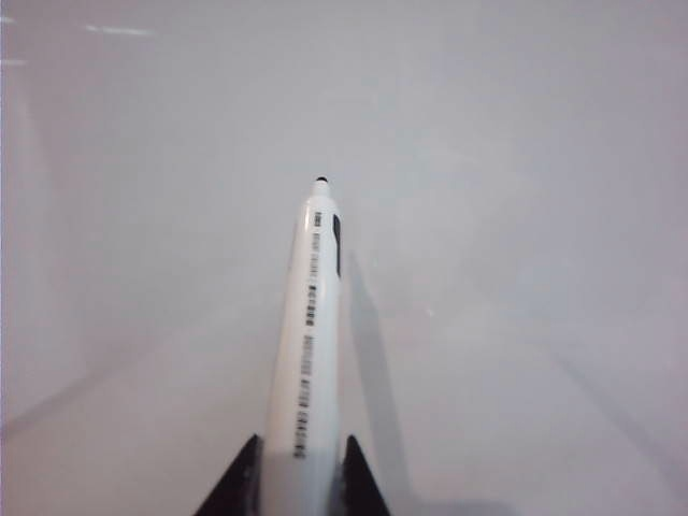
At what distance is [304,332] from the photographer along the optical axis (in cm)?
10.7

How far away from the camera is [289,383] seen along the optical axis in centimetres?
9.9

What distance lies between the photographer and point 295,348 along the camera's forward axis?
104 millimetres

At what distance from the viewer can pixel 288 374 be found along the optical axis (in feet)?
0.33

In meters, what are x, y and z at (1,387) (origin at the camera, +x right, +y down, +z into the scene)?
(-0.284, 0.107, 0.399)

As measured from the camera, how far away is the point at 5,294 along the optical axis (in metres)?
0.36

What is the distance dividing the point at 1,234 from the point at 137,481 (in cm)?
20.5

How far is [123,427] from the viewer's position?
35.9 cm

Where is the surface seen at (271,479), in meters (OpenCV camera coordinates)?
(-0.014, 0.039, 0.085)

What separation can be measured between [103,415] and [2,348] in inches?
4.05

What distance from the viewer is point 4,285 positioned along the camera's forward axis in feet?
1.19

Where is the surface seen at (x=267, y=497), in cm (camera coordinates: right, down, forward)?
(-1.4, 4.1, 8.3)

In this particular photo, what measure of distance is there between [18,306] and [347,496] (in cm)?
37.6

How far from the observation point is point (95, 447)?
1.230 feet

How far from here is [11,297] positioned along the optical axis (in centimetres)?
36.4
